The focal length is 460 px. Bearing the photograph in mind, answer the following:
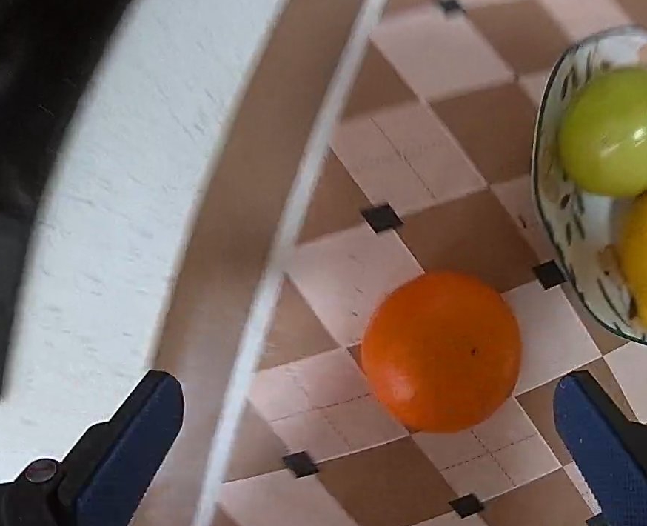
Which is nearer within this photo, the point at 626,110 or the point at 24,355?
the point at 626,110

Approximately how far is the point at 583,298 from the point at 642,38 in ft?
0.454

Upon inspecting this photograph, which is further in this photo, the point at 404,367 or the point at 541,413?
the point at 541,413

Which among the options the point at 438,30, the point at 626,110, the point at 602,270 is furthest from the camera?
the point at 438,30

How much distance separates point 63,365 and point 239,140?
14.8 centimetres

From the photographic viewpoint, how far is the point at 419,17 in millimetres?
201

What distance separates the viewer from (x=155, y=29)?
0.692ft

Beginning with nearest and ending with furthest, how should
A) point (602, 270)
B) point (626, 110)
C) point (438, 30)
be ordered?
point (626, 110) < point (602, 270) < point (438, 30)

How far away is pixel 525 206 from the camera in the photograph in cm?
19.4

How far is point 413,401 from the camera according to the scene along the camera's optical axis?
0.150 m

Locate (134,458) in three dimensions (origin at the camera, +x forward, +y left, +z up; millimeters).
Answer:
(82, 39, -40)

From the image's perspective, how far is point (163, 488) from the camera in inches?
7.87

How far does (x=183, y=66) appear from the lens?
0.209m

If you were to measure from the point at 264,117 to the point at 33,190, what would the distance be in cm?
13.4

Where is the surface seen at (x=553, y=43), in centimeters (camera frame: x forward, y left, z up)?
(19.6, -11.9, 11.5)

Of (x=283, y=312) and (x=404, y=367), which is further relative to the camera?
(x=283, y=312)

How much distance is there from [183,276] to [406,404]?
115 millimetres

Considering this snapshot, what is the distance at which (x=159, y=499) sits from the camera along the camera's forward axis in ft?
0.655

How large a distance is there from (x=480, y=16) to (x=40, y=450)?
1.104 feet

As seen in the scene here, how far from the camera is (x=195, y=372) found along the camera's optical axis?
0.201 m

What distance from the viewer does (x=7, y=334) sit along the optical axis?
20.8 centimetres

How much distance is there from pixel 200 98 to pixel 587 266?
197 mm

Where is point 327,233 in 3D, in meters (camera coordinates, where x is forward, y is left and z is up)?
(0.200, -0.002, 0.013)
